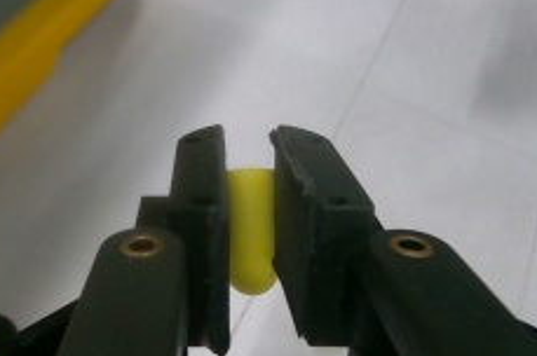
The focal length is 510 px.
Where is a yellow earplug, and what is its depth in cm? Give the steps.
Location: (252, 242)
Edges: (250, 169), (253, 293)
Size in the image = √((253 − 250)² + (293 − 169)²) = 124 px
Real size ≈ 2.4 cm
Depth = focal length × real size ÷ size in the image = 510 × 2.4 ÷ 124 = 9.9 cm
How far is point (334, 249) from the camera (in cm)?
8.3
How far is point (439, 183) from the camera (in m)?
0.219
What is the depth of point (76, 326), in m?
0.062
